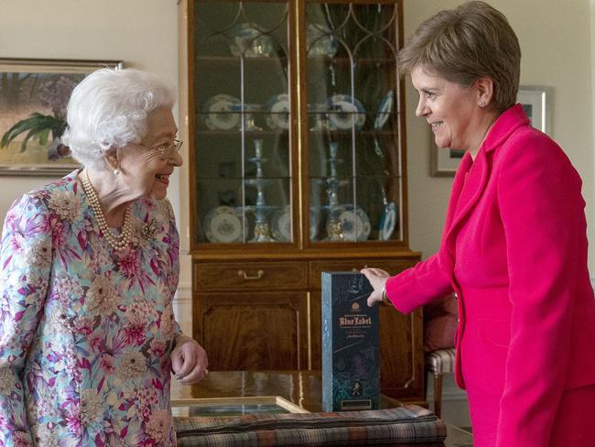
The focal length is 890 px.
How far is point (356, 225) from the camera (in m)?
4.844
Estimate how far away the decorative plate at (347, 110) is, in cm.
483.2
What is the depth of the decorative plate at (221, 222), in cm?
471.1
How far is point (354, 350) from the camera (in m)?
2.184
